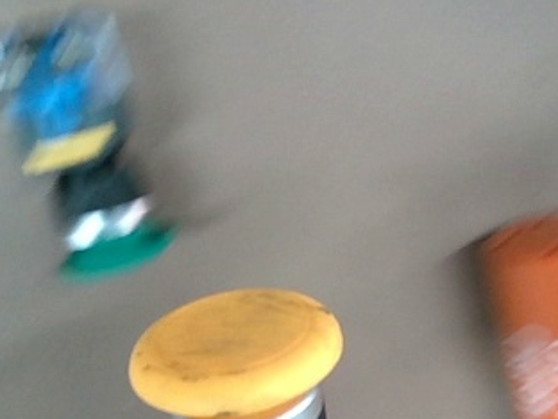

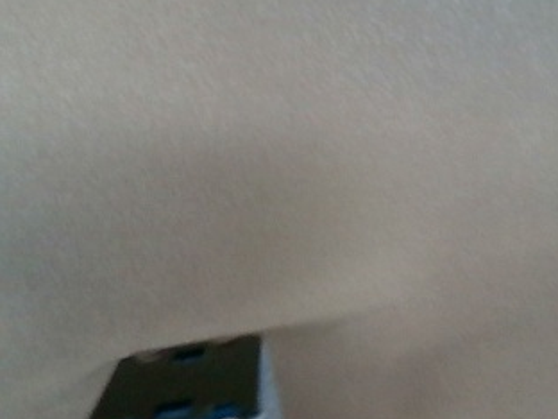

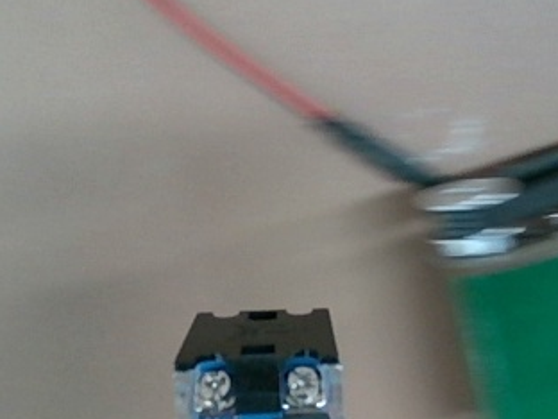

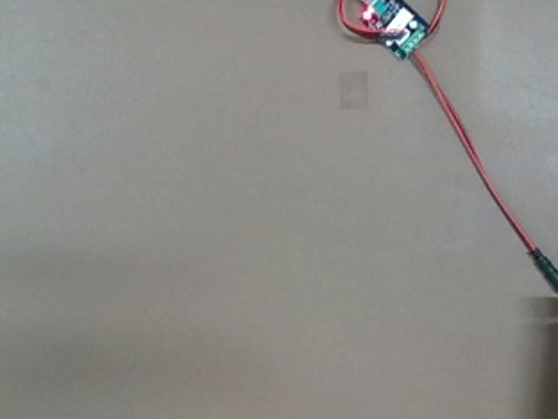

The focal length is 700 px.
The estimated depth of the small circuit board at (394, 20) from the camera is 21.8 inches.
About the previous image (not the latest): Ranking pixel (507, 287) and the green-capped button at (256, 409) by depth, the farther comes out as pixel (507, 287).
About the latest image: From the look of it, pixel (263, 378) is 23.3 inches from the camera.
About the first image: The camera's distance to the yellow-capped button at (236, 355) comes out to 4.6 inches.
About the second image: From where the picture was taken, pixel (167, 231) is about 5.2 inches away.
